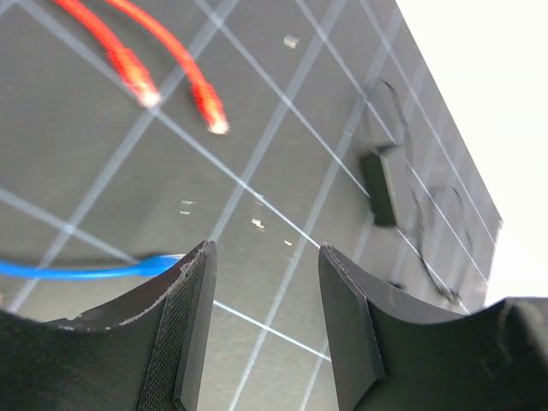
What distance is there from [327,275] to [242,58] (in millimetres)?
261

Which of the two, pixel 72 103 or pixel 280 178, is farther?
pixel 280 178

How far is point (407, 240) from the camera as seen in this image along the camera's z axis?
0.54 metres

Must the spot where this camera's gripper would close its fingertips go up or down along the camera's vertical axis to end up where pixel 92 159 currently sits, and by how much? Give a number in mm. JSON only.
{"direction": "up", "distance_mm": 51}

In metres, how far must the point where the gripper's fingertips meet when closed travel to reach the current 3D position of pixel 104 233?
0.15

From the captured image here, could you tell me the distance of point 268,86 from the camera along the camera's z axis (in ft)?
1.12

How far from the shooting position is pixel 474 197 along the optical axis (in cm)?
75.9

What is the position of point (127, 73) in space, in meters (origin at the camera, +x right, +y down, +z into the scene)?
(-0.107, -0.097, 0.241)

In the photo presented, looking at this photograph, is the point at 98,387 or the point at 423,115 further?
the point at 423,115

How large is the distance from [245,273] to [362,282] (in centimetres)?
24.2

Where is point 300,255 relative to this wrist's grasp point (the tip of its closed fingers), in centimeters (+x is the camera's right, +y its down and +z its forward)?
(3.2, 3.6, 22.8)

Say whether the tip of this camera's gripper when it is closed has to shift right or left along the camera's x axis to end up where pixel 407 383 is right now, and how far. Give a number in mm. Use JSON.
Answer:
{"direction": "right", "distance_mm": 27}

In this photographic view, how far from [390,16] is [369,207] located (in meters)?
0.29

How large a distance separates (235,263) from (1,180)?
187 millimetres

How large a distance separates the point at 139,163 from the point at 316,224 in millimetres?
213

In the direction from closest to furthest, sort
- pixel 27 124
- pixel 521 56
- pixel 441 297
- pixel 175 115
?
pixel 27 124
pixel 175 115
pixel 521 56
pixel 441 297

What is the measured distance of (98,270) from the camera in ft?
0.78

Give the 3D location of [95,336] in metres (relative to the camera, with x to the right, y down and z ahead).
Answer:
(-0.025, 0.018, 0.046)

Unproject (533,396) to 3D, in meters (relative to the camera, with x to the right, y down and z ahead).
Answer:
(0.026, 0.019, 0.033)

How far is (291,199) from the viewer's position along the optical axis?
1.200 ft

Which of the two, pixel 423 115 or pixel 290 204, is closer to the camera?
pixel 290 204

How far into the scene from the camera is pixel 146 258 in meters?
0.26

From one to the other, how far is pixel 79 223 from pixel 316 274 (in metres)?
0.26

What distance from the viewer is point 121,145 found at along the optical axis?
24.5cm

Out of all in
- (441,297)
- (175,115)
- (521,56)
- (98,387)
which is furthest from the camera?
(441,297)

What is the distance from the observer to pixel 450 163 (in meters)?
0.66

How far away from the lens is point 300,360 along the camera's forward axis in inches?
14.99
